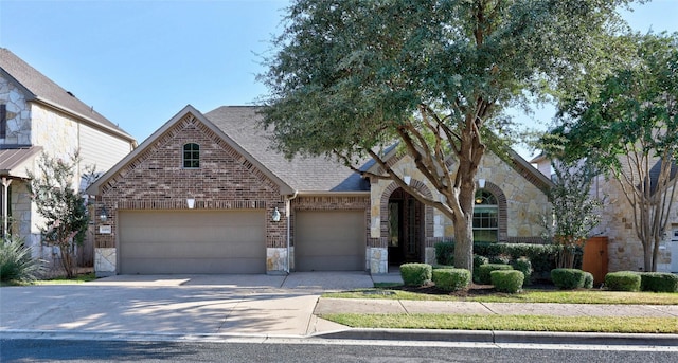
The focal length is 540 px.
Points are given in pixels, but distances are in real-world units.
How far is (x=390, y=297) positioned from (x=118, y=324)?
5.38 metres

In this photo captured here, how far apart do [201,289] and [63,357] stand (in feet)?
18.6

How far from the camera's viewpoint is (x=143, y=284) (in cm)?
1408

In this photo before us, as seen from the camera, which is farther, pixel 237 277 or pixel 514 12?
pixel 237 277

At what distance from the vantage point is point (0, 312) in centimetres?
982

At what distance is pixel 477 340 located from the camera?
8.44m

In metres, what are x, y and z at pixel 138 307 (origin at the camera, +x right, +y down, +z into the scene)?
(-3.89, 2.44, 10.39)

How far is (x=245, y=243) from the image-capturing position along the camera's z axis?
1686cm

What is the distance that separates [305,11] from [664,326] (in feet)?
29.8

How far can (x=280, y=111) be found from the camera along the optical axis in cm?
1187

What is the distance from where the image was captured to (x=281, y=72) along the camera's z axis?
39.7ft

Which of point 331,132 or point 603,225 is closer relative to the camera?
point 331,132

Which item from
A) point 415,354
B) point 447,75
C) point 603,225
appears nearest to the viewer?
point 415,354

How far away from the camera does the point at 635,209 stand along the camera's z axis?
1673 centimetres

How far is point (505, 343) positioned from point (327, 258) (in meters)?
10.2

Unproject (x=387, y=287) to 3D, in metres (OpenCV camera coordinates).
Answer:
(1.20, 2.64, 13.37)

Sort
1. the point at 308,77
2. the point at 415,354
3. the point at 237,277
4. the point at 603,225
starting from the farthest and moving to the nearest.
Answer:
the point at 603,225
the point at 237,277
the point at 308,77
the point at 415,354

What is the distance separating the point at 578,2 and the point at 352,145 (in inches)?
223

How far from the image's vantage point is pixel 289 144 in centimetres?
1282

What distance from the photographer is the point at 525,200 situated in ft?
56.6

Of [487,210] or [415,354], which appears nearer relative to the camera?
[415,354]

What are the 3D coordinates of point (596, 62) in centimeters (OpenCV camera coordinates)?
(516, -238, 1074)

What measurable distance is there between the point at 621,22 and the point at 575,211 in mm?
6356
